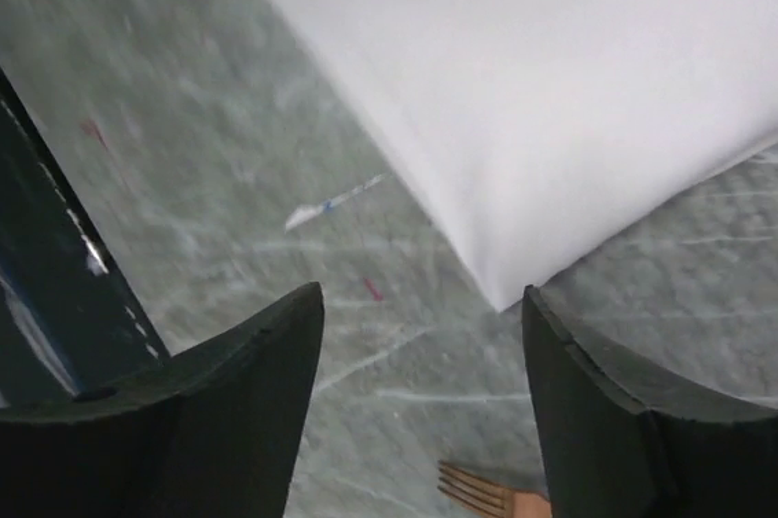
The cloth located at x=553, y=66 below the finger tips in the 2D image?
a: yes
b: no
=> b
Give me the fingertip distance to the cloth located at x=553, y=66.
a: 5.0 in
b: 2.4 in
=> a
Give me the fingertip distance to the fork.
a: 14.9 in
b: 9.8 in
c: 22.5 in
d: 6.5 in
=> d
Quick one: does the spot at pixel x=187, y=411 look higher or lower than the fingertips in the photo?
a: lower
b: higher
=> a
